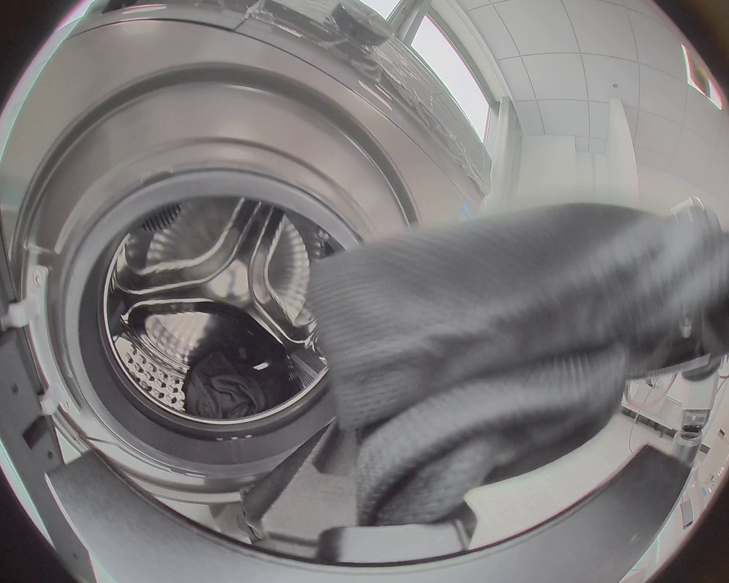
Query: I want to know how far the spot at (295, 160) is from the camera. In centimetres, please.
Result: About 13.0 cm from the camera.
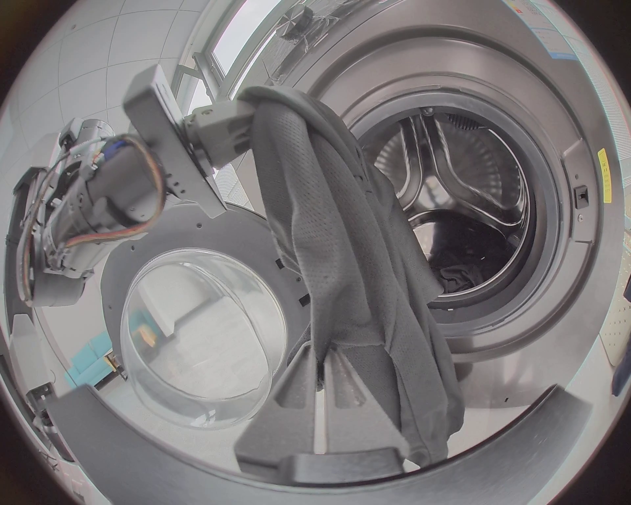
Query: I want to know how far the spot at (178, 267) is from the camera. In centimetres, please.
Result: About 22.2 cm from the camera.
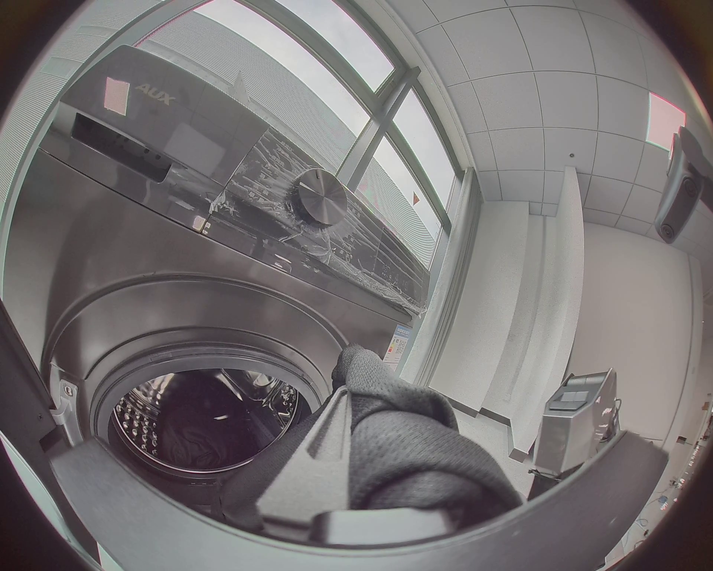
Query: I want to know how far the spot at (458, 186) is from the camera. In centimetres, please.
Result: About 215.9 cm from the camera.
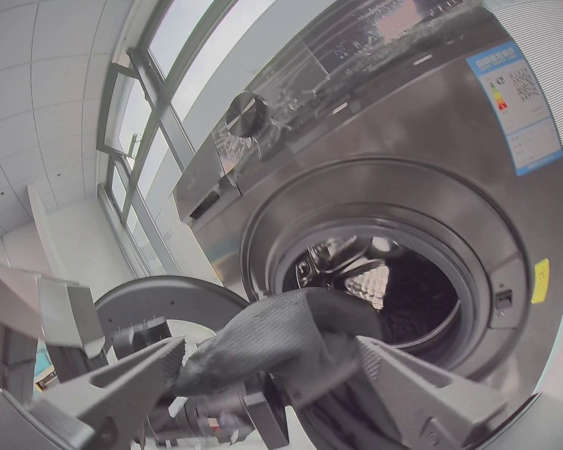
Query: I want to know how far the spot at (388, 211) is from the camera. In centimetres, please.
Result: About 19.7 cm from the camera.
